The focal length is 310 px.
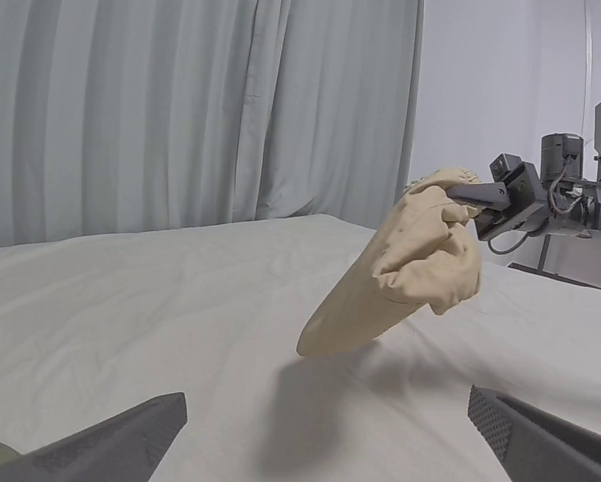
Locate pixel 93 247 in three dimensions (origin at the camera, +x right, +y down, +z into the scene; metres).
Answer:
(-0.637, 0.019, 0.848)

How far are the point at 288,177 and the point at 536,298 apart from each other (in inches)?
46.39

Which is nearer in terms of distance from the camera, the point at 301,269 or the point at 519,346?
the point at 519,346

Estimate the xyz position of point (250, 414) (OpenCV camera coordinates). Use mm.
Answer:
(-62, 205, 335)

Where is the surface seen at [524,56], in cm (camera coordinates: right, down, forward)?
(143.1, -120.7, 149.8)

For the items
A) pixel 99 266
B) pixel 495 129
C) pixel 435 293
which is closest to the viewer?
pixel 435 293

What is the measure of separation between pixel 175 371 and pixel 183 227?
0.946 meters

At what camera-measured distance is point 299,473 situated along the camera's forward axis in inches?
10.32

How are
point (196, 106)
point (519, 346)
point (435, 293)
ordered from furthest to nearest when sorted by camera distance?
1. point (196, 106)
2. point (519, 346)
3. point (435, 293)

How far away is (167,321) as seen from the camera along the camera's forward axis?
1.685 feet

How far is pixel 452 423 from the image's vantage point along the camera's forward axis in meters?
0.326

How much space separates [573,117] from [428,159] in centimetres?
129.0

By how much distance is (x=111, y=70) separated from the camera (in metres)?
0.866

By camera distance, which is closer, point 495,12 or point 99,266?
point 99,266

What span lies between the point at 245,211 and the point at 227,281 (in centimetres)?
73.9

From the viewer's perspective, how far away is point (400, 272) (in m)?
0.191

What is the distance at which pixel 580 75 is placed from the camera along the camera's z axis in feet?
5.399

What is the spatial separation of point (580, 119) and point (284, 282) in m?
2.618

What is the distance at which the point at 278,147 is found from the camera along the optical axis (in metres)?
1.430

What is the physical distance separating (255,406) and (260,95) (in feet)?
4.051

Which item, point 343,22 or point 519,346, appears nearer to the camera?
point 519,346

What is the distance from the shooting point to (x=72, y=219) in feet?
3.033

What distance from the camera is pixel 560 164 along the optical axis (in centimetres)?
28.3
